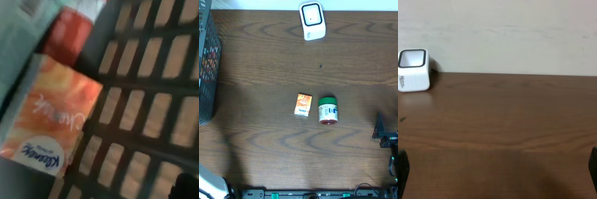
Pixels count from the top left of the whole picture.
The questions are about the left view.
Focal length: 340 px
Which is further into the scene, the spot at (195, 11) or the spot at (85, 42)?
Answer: The spot at (85, 42).
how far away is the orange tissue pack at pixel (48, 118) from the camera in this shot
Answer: ~22.3 cm.
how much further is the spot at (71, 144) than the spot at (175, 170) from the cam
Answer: ~6.3 cm.
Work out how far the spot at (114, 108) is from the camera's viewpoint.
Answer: ~22.8 cm.
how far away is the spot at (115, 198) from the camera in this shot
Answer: ~19.8 cm.
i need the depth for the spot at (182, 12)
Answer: ~20.9 cm.
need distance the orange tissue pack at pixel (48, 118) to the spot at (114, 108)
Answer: ~4.4 cm.
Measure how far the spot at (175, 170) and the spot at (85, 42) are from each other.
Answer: ~12.8 cm.
